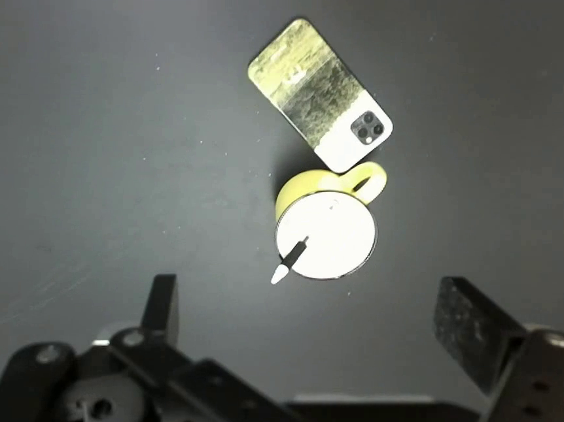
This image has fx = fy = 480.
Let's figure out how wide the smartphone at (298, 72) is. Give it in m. roughly 0.073 m
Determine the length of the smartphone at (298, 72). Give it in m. roughly 0.149 m
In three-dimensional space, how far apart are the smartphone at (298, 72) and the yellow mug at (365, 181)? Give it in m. roughly 0.129 m
